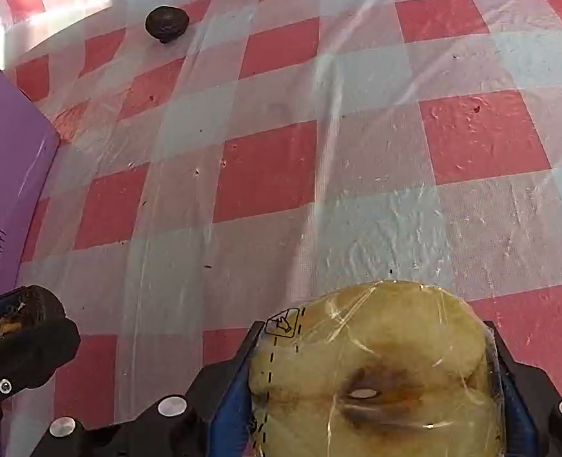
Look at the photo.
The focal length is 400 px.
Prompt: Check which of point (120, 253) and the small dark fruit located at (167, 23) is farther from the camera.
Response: the small dark fruit located at (167, 23)

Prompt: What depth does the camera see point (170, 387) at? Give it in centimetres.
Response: 17.1 cm

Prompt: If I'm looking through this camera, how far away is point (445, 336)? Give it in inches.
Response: 3.3 in

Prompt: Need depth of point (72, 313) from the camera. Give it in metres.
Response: 0.218 m

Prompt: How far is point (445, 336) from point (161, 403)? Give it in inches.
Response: 2.7 in

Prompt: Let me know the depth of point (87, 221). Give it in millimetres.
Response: 250 mm

